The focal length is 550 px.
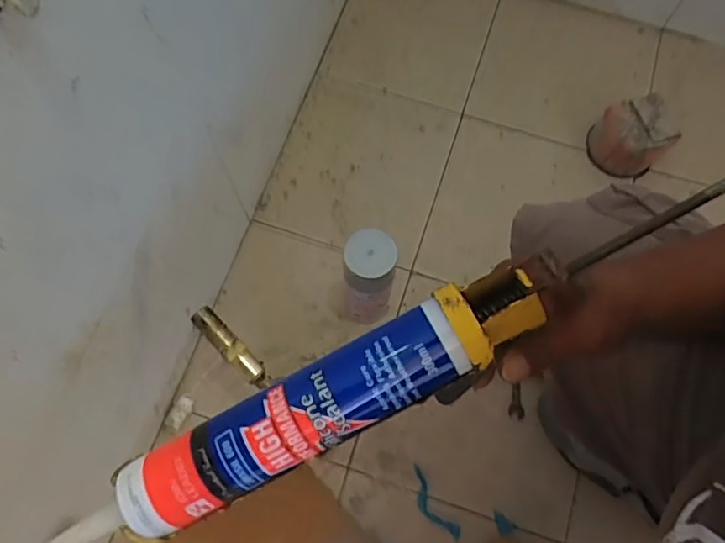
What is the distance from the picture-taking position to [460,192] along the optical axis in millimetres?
915

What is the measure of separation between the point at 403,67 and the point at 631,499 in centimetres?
88.7

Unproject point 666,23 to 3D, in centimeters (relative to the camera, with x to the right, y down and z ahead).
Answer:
(58.1, -47.3, 105.3)

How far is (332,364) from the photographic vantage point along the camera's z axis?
0.319 metres

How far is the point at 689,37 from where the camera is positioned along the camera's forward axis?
3.477 feet

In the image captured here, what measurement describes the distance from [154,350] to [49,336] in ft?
0.814

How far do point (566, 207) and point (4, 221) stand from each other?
1.469ft

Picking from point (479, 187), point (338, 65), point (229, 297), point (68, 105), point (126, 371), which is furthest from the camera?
point (338, 65)

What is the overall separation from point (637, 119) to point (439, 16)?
47.2 centimetres

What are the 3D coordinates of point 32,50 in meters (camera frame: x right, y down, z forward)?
(-0.218, -0.146, 0.368)

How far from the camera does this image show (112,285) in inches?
21.16

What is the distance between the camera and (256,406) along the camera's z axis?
0.321 meters

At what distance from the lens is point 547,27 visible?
3.503 ft

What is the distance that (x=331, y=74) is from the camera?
1.020 m

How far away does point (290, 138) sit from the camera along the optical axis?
0.904 metres

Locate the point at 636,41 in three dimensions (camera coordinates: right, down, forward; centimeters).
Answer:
(53.4, -44.8, 107.5)

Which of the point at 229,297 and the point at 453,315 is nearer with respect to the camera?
the point at 453,315

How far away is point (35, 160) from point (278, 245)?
0.486m

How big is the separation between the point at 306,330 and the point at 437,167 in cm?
35.4

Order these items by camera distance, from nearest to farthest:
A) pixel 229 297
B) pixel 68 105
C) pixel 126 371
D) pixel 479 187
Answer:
pixel 68 105
pixel 126 371
pixel 229 297
pixel 479 187

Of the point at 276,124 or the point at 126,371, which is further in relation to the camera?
the point at 276,124

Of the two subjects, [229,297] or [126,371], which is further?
[229,297]

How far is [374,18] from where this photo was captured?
1082mm
